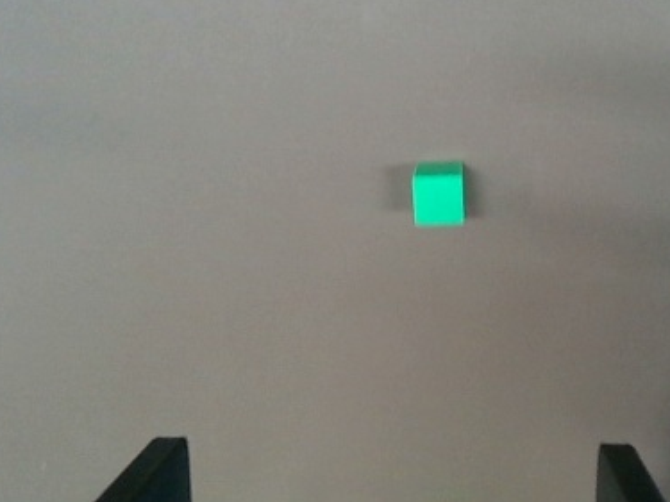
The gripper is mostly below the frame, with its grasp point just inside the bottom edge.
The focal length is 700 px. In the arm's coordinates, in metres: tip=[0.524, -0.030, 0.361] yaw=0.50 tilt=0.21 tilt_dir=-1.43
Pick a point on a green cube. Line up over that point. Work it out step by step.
Green cube: at (438, 183)
Spot straight below the gripper: (458, 179)
Error right in the picture: about -0.014 m
Error up in the picture: about -0.003 m
Picture right, in the arm's axes = (cos(yaw), sin(yaw)) = (cos(0.50), sin(0.50)) = (0.878, 0.479)
Picture up, in the arm's axes = (-sin(yaw), cos(yaw)) = (-0.479, 0.878)
Move = error right * picture right + error up * picture up = -0.014 * (0.878, 0.479) + (-0.003) * (-0.479, 0.878) = (-0.011, -0.009) m
New position = tip + move = (0.524, -0.030) + (-0.011, -0.009) = (0.513, -0.039) m
Length of the move = sqrt((-0.011)^2 + (-0.009)^2) = 0.014 m
Already lined up (within 0.02 m)? 0.014 < 0.02, so yes
